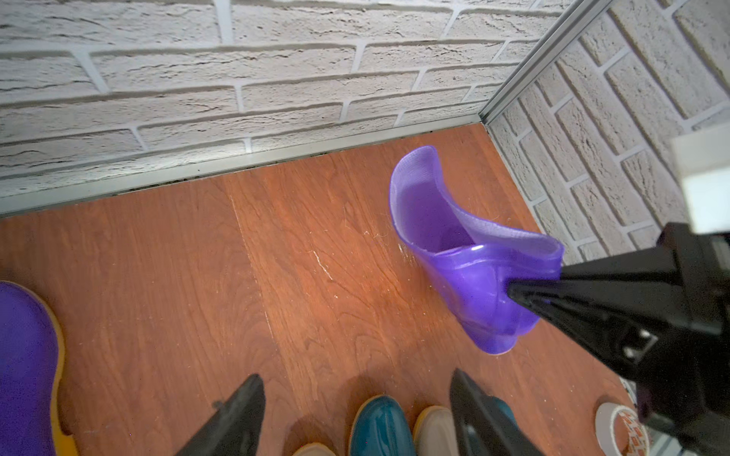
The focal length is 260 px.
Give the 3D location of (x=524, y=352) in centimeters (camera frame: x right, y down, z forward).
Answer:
(30.3, 20.1, 47.1)

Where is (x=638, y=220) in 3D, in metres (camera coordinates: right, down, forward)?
(0.510, -0.026, 0.466)

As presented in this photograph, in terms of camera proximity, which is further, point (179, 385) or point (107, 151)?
point (107, 151)

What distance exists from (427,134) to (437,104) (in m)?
0.061

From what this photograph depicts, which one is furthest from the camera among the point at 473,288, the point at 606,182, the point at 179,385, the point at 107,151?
the point at 606,182

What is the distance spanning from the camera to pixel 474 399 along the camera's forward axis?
0.076m

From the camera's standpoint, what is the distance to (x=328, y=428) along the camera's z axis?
34.5 cm

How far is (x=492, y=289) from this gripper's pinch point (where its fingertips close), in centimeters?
15.0

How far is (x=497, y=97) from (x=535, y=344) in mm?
521

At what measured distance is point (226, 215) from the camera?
0.393 meters

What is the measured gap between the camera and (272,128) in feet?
1.400

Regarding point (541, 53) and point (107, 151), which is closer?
point (107, 151)

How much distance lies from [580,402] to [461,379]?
0.594 m

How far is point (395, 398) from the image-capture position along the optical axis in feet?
1.250

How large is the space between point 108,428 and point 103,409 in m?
0.020

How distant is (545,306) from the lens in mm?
183

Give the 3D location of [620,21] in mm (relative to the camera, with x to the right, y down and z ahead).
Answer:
(427, -329, 420)

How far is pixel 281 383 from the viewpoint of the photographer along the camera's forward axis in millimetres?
346

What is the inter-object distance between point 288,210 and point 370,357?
253 mm

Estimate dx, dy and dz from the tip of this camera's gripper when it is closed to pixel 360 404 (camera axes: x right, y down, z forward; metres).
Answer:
(0.002, 0.175, 0.270)

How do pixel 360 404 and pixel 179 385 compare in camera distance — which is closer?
pixel 179 385

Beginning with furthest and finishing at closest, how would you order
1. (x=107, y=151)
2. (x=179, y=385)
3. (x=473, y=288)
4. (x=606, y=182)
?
(x=606, y=182) → (x=107, y=151) → (x=179, y=385) → (x=473, y=288)

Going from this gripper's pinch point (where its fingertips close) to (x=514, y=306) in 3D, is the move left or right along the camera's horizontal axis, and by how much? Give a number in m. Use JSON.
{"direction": "right", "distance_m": 0.128}

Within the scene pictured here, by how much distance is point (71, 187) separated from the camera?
353 mm

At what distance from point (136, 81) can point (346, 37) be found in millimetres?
250

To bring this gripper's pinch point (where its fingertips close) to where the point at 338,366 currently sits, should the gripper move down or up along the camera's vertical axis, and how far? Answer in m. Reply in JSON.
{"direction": "down", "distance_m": 0.128}

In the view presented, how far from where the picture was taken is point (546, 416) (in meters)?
0.446
